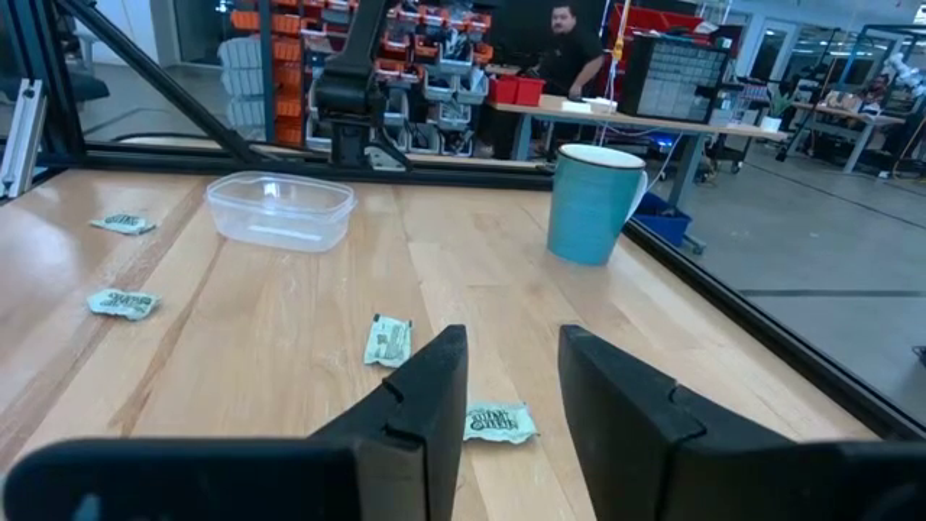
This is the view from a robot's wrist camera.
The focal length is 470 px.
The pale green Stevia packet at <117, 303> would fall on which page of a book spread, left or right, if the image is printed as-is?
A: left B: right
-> A
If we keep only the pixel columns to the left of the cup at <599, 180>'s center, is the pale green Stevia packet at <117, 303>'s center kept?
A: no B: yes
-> B
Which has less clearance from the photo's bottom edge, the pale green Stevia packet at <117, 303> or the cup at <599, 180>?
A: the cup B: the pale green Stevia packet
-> B
